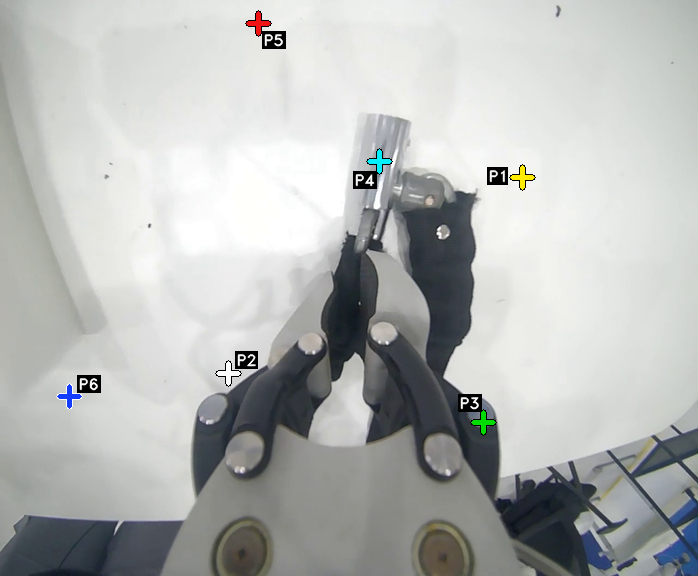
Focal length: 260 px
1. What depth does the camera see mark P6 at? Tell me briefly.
It's about 15.4 cm away.
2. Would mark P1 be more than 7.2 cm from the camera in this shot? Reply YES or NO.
YES
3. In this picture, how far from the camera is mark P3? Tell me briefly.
Maybe 6.7 cm.
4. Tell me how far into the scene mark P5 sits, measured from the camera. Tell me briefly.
Around 9.0 cm.
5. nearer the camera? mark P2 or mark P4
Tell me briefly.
Mark P4, I think.
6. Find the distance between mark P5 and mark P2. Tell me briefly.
Close to 17.3 cm.
